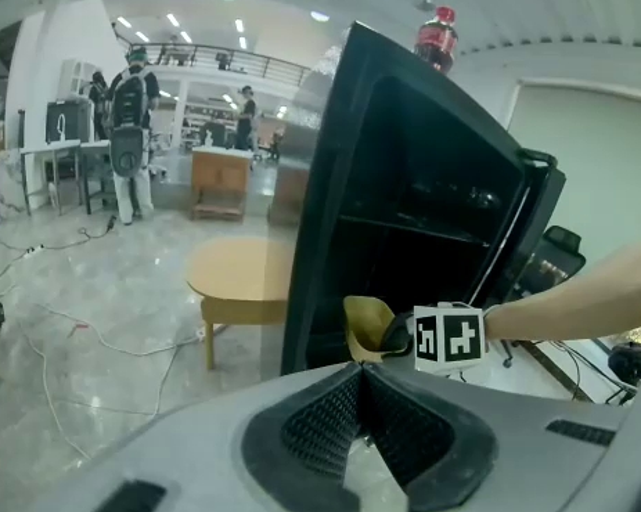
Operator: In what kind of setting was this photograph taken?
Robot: It was taken in a large, brightly lit indoor workspace with a shiny, pale floor.
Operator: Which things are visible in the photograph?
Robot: Visible are a gripper, a black cabinet, a bottle with a red cap, a black-and-white marker, an arm, a wooden table, desks, cables and several people.
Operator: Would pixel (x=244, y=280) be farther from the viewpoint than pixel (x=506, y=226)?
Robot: Yes
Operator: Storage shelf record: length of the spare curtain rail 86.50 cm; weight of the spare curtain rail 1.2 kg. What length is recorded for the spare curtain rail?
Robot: The recorded length of the spare curtain rail is 86.50 cm.
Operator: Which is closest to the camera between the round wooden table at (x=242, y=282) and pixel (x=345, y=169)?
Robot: Pixel (x=345, y=169) is the nearer one.
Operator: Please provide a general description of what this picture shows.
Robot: A wide-angle view from above a dark gripper shows a black, open-fronted cabinet with a bottle on top, a person's arm reaching in beside a black-and-white marker, and a bright indoor workspace with people in the background.
